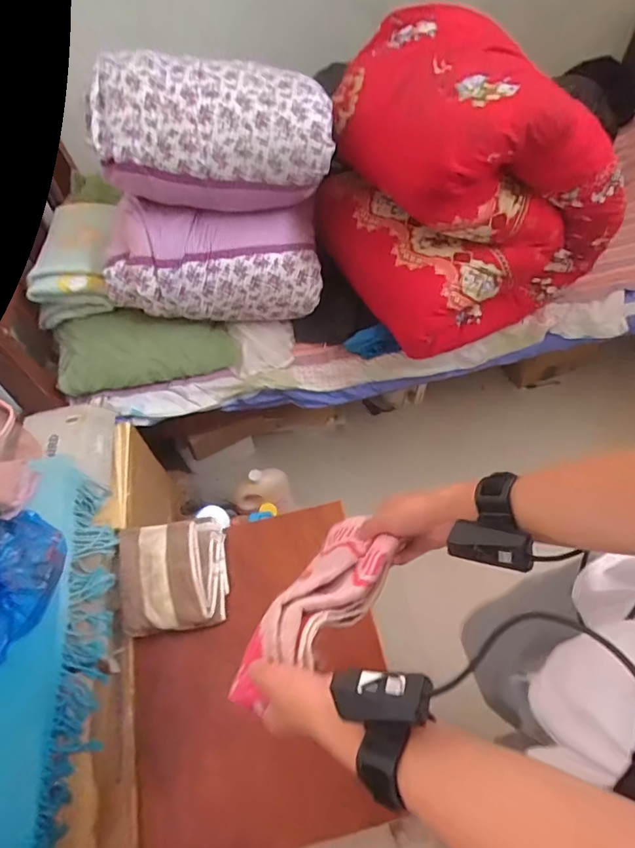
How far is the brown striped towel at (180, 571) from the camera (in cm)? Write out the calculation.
Edges: (174, 521), (174, 631)
Actual size ≈ 19.2 cm
Apparent size = 631 - 521 = 110 px
Focal length ≈ 500 px
Depth = focal length × actual size / apparent size = 500 × 19.2 / 110 = 87.3 cm
